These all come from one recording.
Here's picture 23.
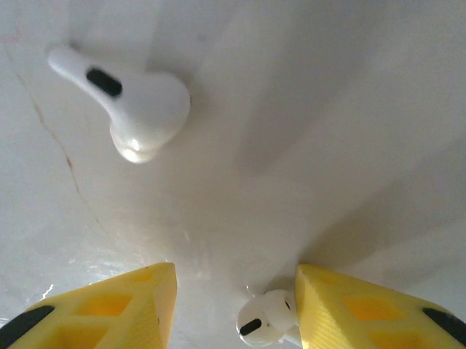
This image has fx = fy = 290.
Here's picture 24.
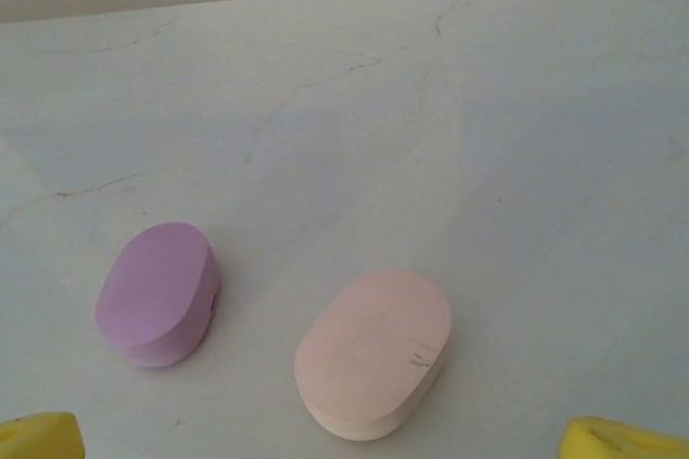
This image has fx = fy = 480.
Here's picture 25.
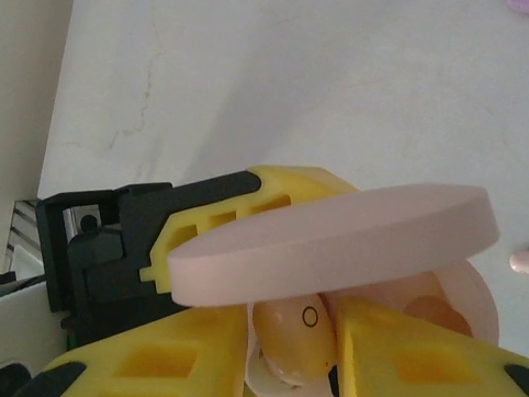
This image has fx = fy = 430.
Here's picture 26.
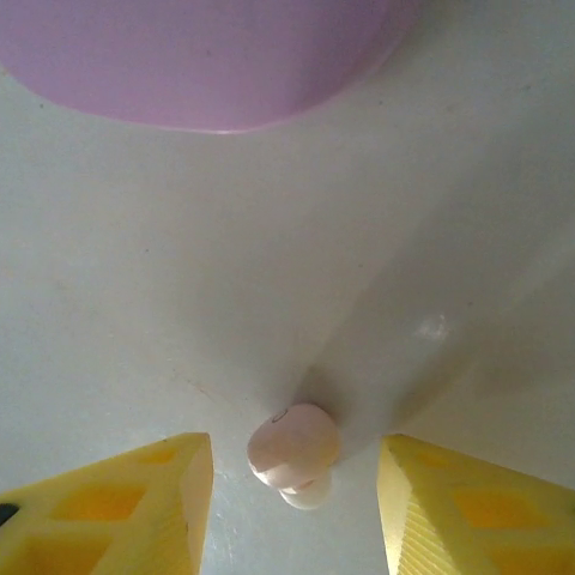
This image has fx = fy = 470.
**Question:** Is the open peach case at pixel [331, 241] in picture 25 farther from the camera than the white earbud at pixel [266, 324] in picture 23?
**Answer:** no

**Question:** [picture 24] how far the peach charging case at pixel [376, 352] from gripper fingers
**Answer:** 0.061 meters

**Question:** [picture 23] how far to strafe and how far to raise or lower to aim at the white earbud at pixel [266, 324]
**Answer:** 0.010 meters right, 0.012 meters down

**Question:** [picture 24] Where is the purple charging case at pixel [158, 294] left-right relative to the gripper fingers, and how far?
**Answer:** 0.061 meters left

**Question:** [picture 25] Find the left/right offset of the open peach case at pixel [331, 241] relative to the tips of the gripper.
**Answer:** 0.006 meters right

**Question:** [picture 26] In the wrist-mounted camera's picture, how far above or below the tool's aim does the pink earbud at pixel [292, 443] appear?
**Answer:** 0.004 meters up

